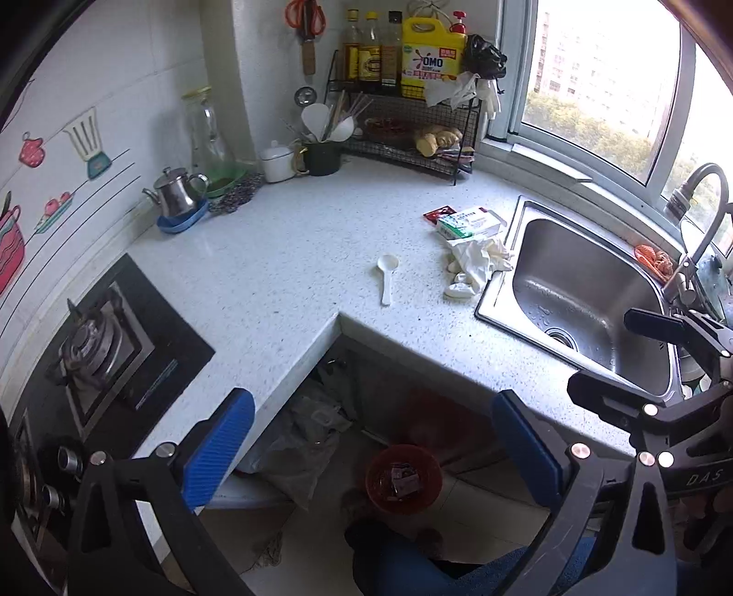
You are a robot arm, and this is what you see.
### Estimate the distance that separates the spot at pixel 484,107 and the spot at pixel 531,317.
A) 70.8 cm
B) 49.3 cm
B

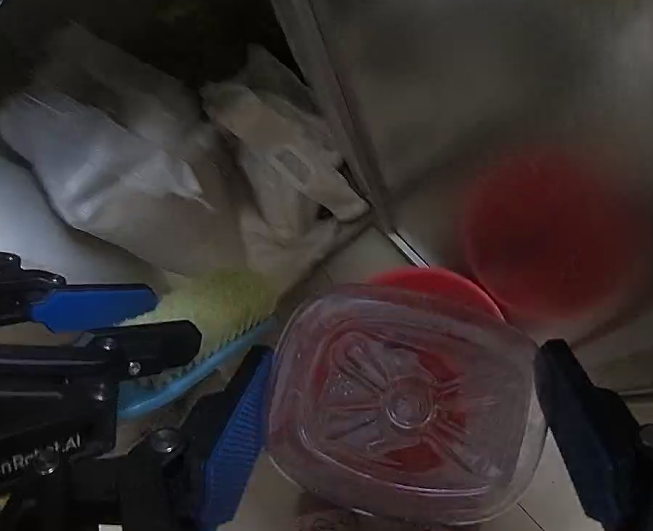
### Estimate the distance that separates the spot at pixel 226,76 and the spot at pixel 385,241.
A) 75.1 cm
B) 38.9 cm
B

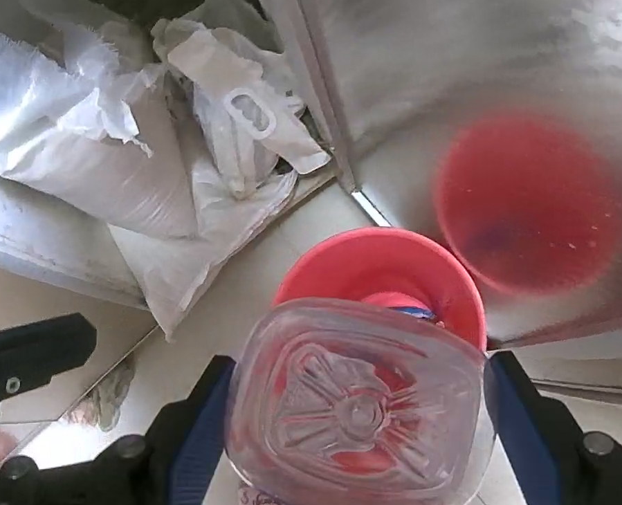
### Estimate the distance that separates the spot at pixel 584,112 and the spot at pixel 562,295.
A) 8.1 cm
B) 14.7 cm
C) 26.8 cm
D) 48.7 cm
B

